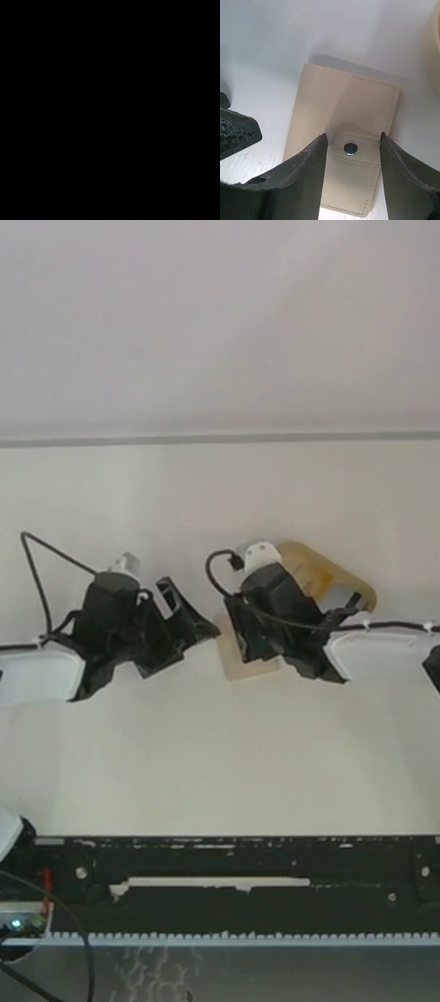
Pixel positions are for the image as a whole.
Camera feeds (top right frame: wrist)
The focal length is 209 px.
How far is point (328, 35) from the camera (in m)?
0.164
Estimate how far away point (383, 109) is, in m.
0.155
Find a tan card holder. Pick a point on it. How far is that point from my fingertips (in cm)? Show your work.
Where the fingertips would meet: at (353, 139), depth ≈ 14.9 cm
Tan card holder: at (342, 103), depth ≈ 15.5 cm
Forward = object depth − fingertip depth = 15.5 − 14.9 = 0.6 cm
Right of the fingertips ≈ -0.8 cm
Down from the fingertips ≈ -2.6 cm
Straight-line distance = √(forward² + right² + down²) = √(0.6² + (-0.8)² + (-2.6)²) = 2.8 cm
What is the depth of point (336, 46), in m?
0.164
